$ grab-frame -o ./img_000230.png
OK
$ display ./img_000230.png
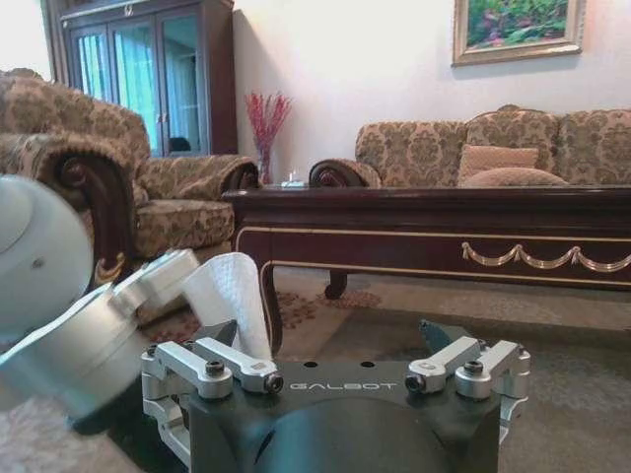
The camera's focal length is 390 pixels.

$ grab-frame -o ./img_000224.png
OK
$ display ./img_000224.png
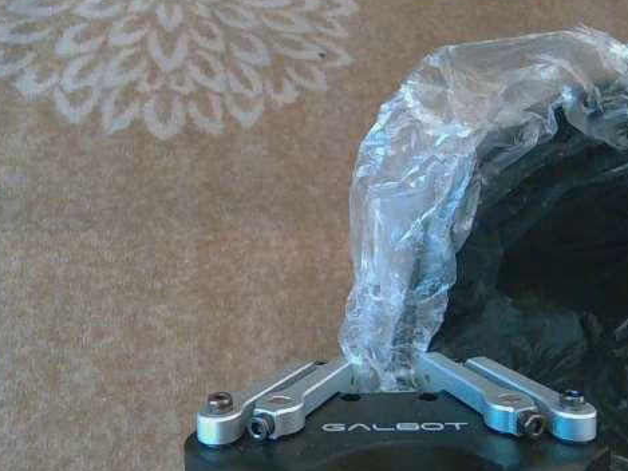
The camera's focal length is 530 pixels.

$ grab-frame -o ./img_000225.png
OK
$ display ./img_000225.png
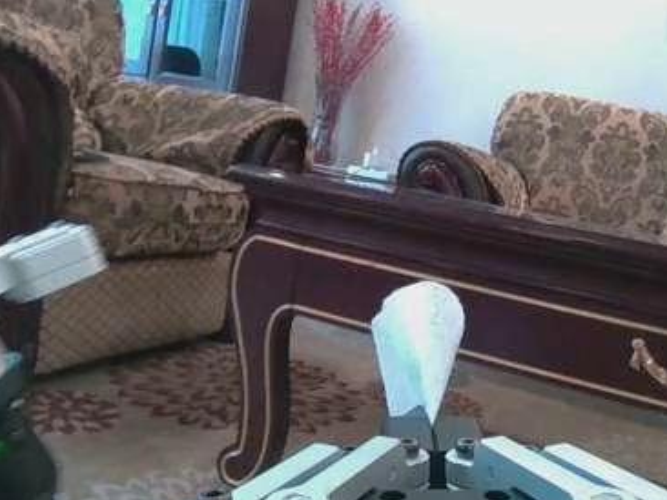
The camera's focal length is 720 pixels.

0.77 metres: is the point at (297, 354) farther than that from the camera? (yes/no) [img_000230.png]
yes

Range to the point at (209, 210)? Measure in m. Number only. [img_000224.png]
0.50

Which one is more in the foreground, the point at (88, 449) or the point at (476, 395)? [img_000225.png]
point at (88, 449)

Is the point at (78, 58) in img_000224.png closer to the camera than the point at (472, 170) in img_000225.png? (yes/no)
yes

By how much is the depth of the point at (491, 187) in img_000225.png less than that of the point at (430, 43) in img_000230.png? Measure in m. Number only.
0.59

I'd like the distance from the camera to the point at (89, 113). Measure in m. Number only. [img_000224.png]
0.53

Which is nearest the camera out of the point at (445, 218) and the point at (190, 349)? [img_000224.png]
point at (445, 218)

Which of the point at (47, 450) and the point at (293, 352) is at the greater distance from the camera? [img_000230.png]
point at (293, 352)

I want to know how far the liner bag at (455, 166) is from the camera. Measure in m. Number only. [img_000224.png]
0.15

